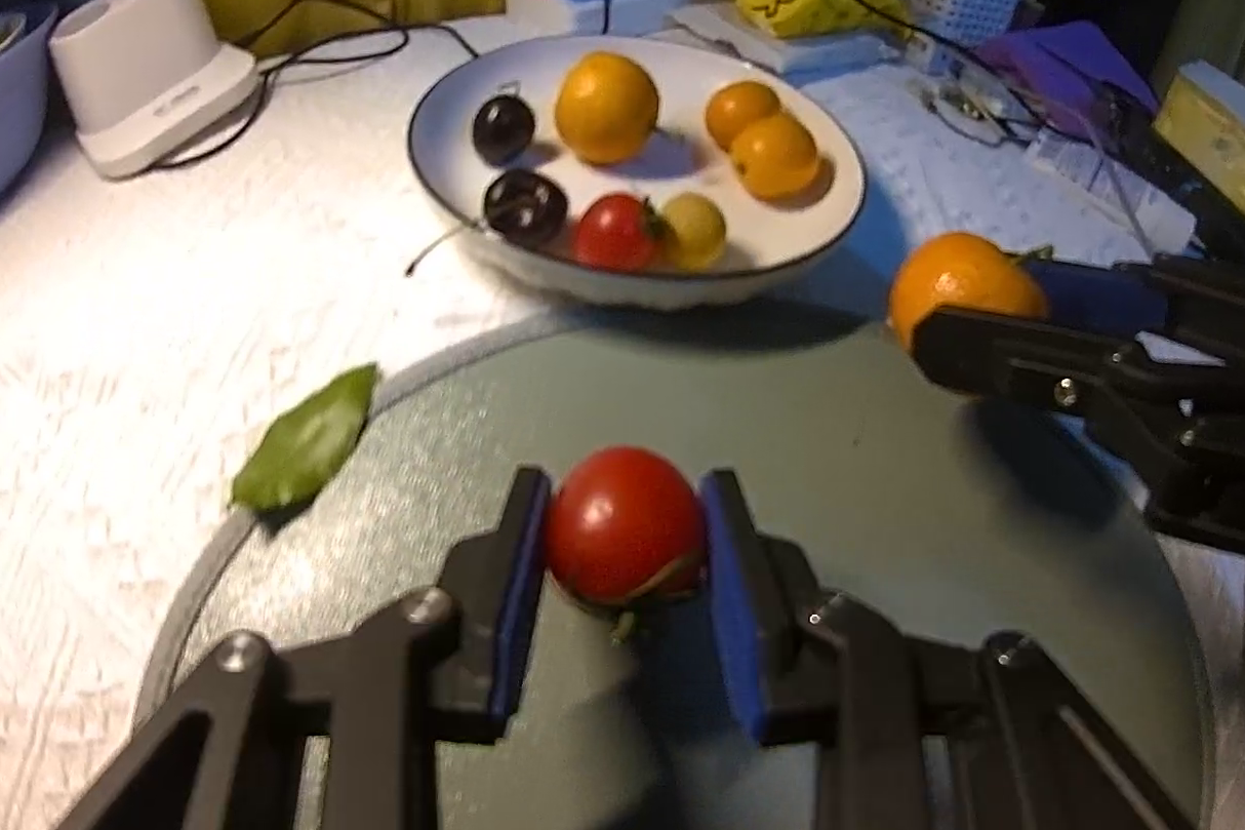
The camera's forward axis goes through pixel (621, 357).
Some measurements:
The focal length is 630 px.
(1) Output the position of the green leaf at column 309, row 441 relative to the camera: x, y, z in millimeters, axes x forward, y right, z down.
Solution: (154, -85, 29)
